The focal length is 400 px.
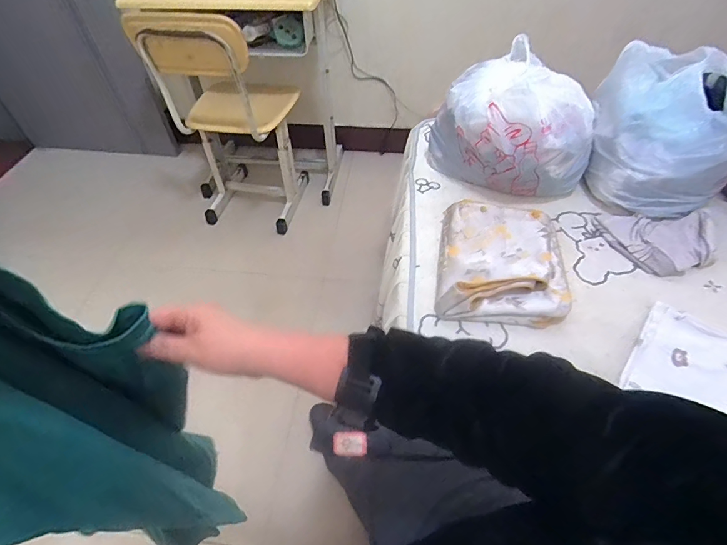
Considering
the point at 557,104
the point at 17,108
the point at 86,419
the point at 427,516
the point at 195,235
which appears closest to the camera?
the point at 86,419

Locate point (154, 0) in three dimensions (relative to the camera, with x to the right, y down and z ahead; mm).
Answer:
(-648, -844, 1254)

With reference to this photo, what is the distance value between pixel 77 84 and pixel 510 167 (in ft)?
6.258

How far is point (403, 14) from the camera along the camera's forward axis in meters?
1.355

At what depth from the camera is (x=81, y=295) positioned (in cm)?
132.2

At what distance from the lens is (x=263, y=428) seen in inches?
40.81

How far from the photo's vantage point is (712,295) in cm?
76.5

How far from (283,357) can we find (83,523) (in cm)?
19.4

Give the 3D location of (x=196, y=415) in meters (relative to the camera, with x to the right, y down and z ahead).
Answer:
(-0.416, 0.357, 1.007)

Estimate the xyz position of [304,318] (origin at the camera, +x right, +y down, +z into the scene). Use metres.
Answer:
(-0.224, 0.174, 1.531)

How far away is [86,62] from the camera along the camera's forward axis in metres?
1.694

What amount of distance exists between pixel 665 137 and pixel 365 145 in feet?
4.092

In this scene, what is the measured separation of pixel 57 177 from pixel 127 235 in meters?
0.334

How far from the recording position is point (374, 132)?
6.062 ft

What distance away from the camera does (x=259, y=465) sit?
3.320ft

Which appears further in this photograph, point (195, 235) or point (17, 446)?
point (195, 235)

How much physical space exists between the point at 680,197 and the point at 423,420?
849mm

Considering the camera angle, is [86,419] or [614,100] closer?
[86,419]

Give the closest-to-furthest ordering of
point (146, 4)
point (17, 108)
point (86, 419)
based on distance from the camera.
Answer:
1. point (86, 419)
2. point (146, 4)
3. point (17, 108)

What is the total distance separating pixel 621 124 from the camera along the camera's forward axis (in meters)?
0.831

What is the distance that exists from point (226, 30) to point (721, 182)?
4.037 feet

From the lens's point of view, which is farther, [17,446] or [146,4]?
[146,4]

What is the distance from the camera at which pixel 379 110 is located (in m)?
1.827
